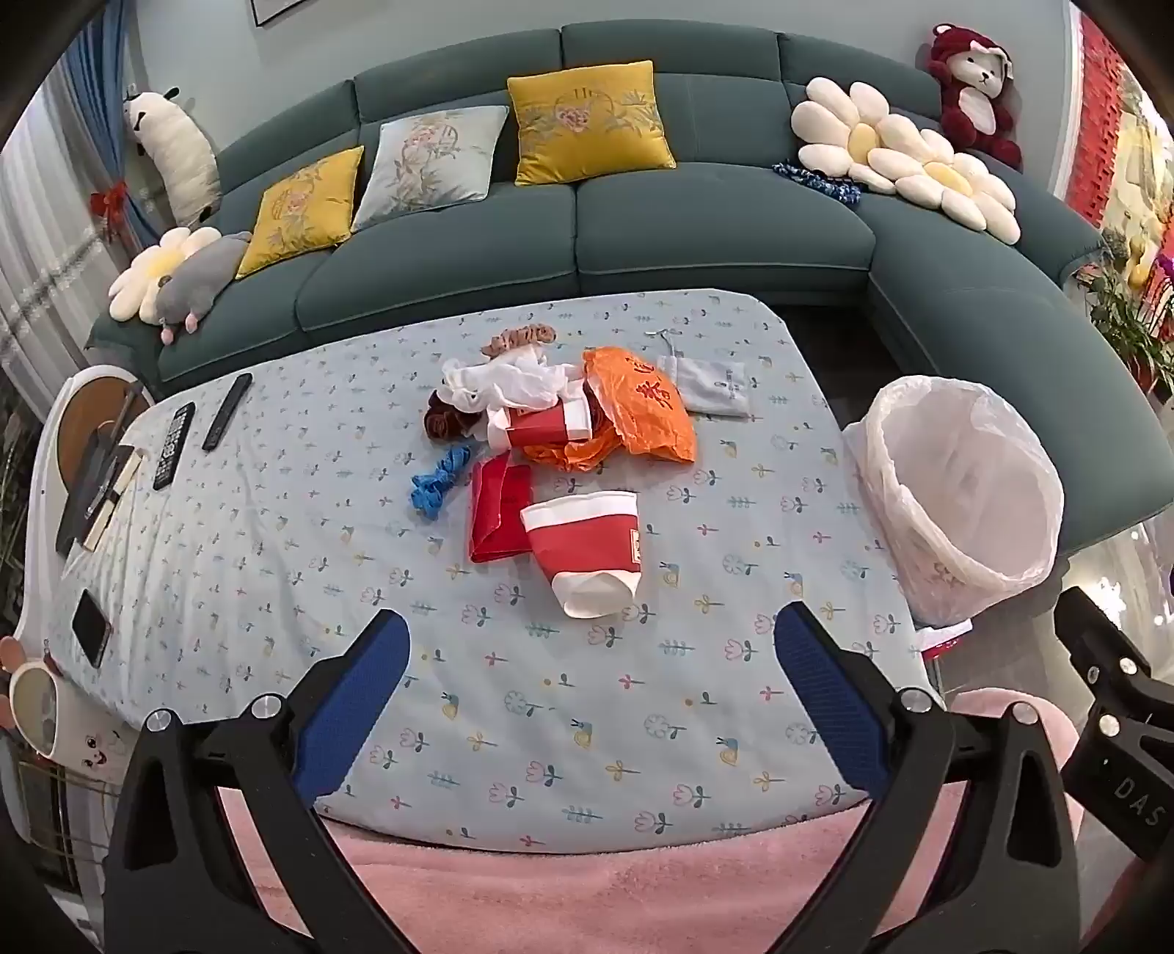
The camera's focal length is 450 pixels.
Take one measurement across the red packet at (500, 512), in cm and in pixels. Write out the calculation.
Real size: about 8.8 cm
Endpoints: (499, 558), (502, 454)
Size in pixels = sqrt((502 - 499)^2 + (558 - 454)^2) = 104 px
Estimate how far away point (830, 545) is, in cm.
32.5
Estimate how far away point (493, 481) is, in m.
0.360
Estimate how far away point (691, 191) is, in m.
0.878
